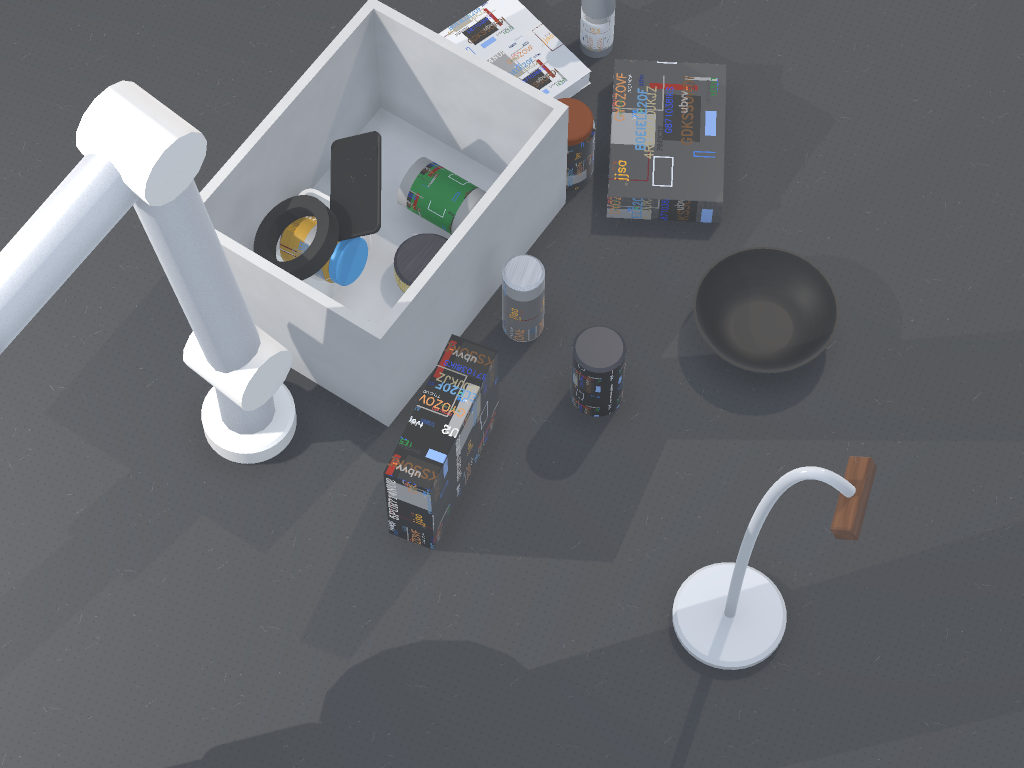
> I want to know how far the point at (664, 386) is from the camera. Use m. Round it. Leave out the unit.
3.2
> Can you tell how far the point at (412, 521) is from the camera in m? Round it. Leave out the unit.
3.1
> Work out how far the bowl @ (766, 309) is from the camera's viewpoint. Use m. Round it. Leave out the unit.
3.3
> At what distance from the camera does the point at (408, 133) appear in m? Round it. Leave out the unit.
3.4
